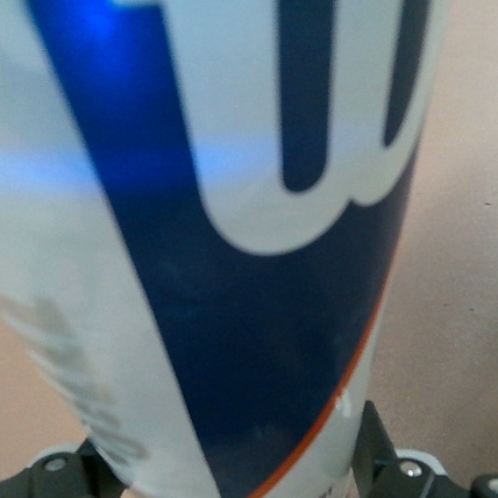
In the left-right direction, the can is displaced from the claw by 1 mm to the left.
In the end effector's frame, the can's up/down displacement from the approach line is 82 mm up.
